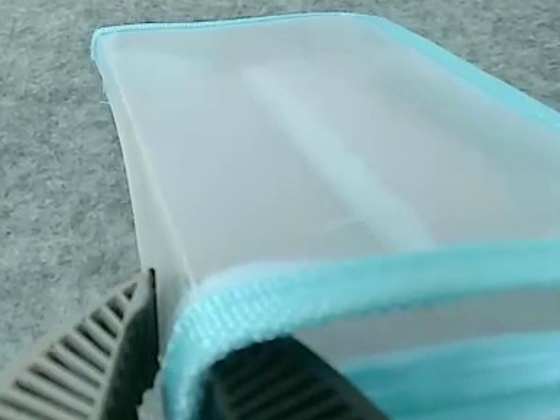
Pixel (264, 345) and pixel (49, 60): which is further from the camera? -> pixel (49, 60)
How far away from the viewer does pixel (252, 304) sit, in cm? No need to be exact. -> 10
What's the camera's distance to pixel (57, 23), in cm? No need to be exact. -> 31
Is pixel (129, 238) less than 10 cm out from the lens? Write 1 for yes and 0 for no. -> 0
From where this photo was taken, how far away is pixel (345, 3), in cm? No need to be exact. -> 32
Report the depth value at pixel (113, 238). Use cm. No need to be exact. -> 23
